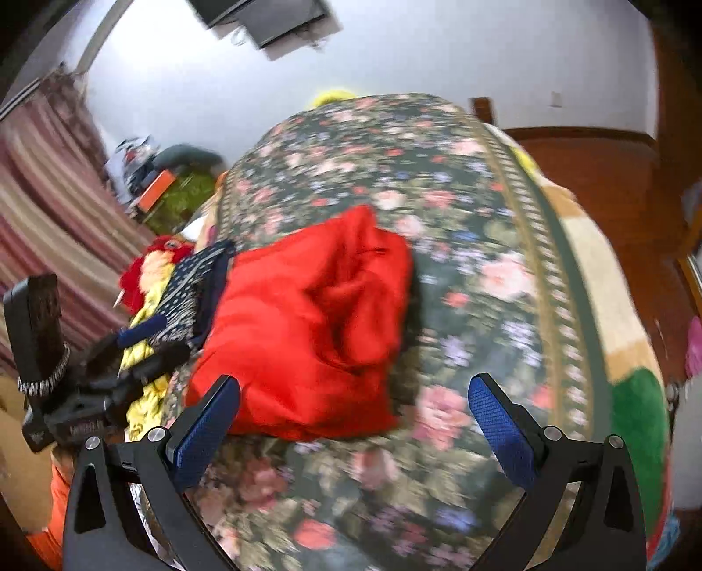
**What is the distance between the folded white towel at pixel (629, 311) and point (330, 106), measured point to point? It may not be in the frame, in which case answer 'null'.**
null

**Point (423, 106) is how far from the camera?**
21.8 inches.

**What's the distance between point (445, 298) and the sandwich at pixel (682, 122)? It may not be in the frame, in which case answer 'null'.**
null

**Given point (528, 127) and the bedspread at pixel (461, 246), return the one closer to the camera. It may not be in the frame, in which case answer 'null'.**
The bedspread at pixel (461, 246).

